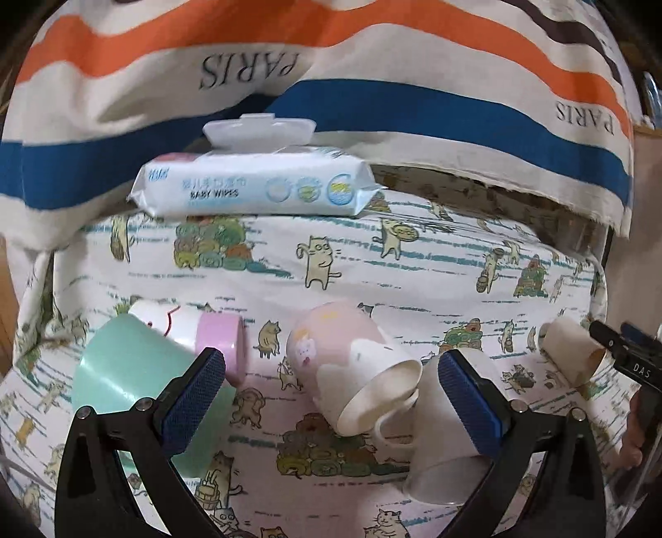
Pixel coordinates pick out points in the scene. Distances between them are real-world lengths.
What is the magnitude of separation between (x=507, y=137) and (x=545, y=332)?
0.322 meters

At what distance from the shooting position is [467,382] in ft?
0.257

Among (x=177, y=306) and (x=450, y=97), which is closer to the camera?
(x=177, y=306)

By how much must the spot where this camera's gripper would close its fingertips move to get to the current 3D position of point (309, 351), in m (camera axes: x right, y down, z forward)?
(-0.015, 0.022, 0.055)

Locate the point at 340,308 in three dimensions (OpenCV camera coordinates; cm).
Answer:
(0.9, 2.7, 20.9)

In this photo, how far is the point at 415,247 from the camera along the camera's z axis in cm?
23.5

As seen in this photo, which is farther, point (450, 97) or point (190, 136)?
point (450, 97)

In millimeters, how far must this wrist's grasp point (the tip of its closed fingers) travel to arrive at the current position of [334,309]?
78

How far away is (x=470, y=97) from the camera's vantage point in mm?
219

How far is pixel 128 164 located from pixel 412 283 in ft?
1.010

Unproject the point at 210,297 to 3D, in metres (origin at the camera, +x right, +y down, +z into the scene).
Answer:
(-0.118, 0.021, 0.232)

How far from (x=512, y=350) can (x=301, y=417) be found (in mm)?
316

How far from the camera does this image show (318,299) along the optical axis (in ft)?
0.804

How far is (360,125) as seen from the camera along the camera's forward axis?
254 mm

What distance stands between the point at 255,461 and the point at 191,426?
0.369 ft

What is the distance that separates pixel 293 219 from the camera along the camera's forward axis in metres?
0.212

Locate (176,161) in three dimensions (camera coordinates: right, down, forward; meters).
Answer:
(-0.128, -0.096, 0.168)

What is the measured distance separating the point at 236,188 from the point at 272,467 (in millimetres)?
212

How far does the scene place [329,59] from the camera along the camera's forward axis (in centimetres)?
20.8

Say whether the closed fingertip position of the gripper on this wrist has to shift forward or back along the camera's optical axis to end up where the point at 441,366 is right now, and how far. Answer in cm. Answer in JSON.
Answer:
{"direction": "back", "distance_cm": 2.7}

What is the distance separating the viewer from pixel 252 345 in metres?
0.255

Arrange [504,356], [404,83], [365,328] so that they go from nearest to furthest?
[365,328]
[404,83]
[504,356]

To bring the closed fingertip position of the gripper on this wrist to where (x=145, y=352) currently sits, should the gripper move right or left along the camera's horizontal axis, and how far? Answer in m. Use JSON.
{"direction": "left", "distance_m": 0.109}

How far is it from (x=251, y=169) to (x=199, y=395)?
0.161m

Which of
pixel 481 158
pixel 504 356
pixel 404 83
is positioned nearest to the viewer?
pixel 404 83

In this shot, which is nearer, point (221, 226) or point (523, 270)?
point (221, 226)

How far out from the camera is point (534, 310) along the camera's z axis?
303 mm
